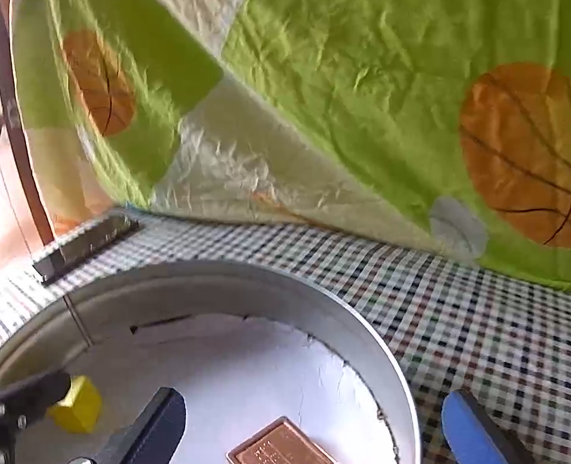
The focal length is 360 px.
1. Given the yellow block located at (77,404) and point (288,78), return the one closer to the camera.
The yellow block located at (77,404).
2. Estimate depth: point (75,103).
Around 45.5 centimetres.
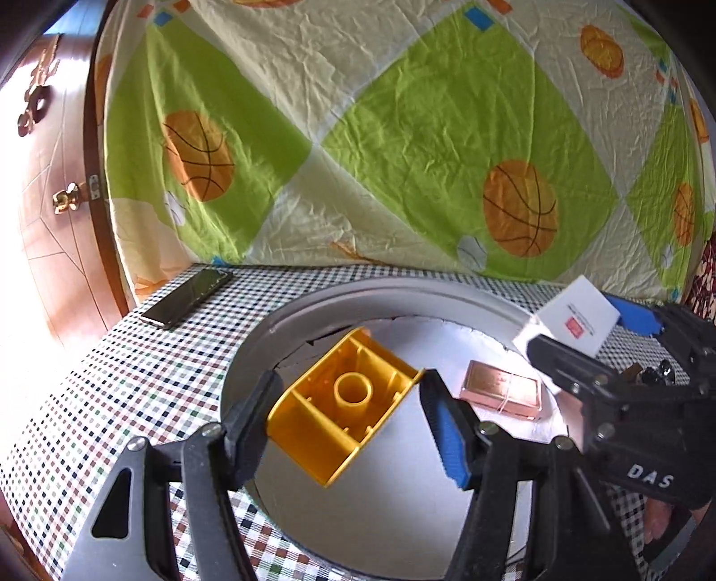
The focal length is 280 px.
3. Given the round tin located at (249,354) and the yellow brick located at (343,404), return the one closer to the camera.
The yellow brick.
4. Estimate depth: point (252,448).
Around 7.4 centimetres.
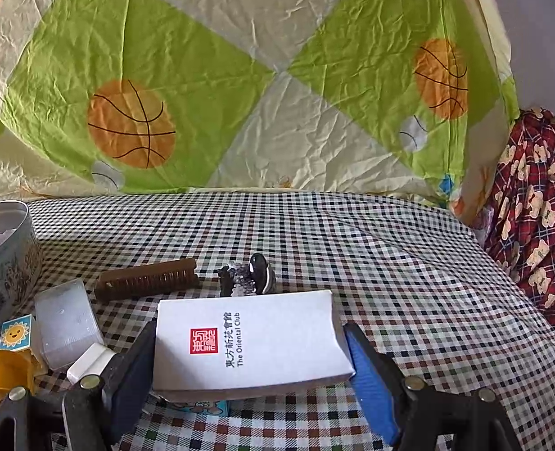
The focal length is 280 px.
5. Given the white card box located at (248,343) and point (135,314), return the one closer to the camera.
The white card box located at (248,343).
6. Estimate depth: point (445,81).
Around 39.3 centimetres.
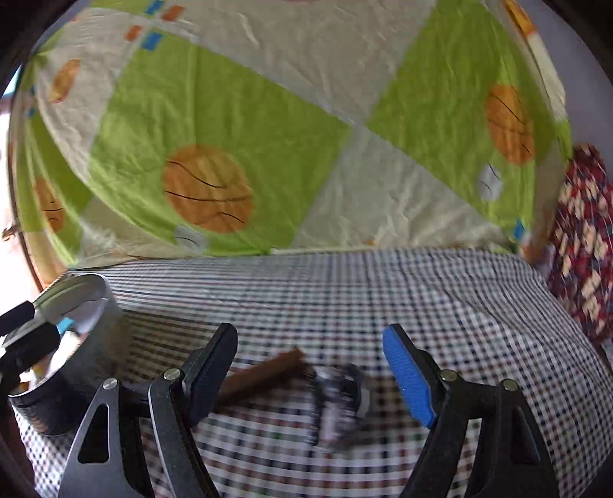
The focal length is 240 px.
7. Given the table located at (383,284) and the blurry brush located at (336,405), return the one closer to the camera.
The blurry brush.
8. Estimate depth: point (319,119).
Around 28.8 centimetres.
